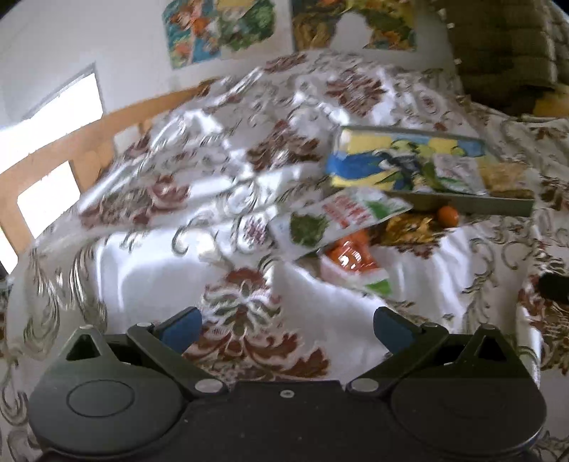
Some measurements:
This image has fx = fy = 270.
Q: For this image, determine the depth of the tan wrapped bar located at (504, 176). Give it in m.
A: It's about 0.34 m away.
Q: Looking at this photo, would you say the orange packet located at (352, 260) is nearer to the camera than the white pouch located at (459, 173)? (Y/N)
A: Y
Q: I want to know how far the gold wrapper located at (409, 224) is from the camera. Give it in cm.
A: Roughly 32 cm from the viewpoint.
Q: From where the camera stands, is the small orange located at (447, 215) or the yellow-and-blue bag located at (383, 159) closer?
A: The small orange is nearer.
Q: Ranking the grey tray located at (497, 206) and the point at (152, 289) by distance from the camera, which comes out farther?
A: The grey tray located at (497, 206) is more distant.
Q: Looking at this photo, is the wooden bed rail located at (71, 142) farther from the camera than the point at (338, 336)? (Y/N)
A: Y
